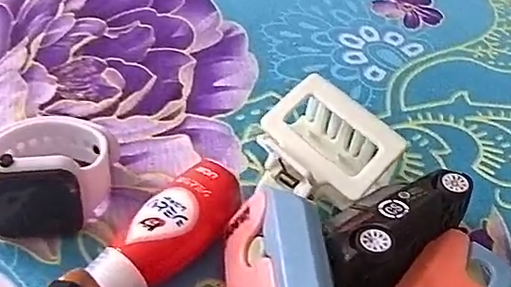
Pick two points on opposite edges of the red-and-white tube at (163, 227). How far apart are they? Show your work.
Real size ≈ 2.5 cm
Endpoints: (143, 204), (192, 260)
Apparent size = √((192 - 143)² + (260 - 204)²) = 74 px
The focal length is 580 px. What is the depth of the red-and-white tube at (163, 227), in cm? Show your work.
Distance = focal length · real size / apparent size = 580 · 2.5 / 74 = 19.6 cm
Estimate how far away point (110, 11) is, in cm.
30.0
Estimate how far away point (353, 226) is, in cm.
19.2
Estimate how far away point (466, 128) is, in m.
0.276
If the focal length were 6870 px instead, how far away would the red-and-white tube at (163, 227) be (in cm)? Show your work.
Distance = focal length · real size / apparent size = 6870 · 2.5 / 74 = 232.1 cm
